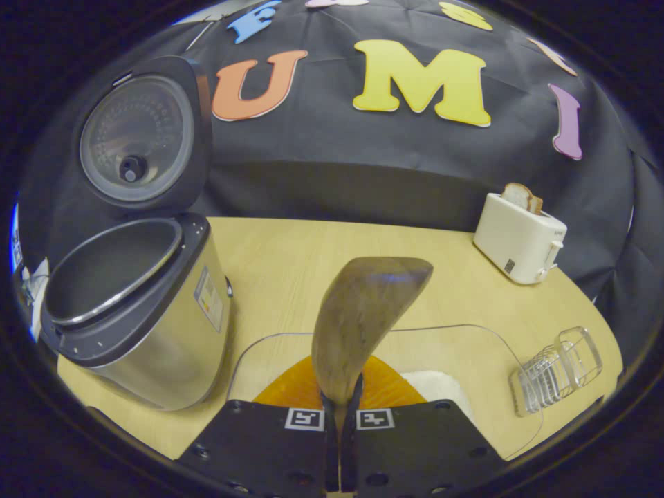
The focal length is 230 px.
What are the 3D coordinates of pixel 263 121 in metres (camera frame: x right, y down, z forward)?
(-0.198, -0.430, 0.553)

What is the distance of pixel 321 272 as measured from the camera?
39.6cm

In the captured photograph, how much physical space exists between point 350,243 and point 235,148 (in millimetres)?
495

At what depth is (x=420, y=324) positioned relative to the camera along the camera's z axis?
0.276 metres

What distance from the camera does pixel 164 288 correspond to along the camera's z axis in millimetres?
134

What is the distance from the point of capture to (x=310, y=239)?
524mm

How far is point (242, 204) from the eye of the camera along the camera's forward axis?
0.699 m

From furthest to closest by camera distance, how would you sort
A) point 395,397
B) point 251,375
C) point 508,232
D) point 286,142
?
point 286,142 > point 508,232 > point 251,375 > point 395,397

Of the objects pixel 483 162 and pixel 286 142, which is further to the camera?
pixel 286 142

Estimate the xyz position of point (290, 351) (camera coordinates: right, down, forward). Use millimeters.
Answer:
(-49, 135, 241)

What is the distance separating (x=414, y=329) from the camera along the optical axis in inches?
10.54

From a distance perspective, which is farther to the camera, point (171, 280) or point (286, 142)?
point (286, 142)

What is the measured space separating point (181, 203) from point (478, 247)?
2.051ft

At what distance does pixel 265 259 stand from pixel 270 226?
19.0 centimetres

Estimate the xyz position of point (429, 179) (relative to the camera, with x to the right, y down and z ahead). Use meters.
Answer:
(0.249, -0.208, 0.527)

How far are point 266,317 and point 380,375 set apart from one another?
224 millimetres

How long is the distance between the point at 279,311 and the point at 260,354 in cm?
8.2

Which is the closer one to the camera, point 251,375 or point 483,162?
point 251,375

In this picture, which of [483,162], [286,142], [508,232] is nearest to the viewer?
[508,232]

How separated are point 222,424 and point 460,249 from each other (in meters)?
0.569

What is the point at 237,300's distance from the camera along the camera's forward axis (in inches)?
12.73

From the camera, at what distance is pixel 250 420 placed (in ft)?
0.186

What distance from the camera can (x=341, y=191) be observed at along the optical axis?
0.604 metres
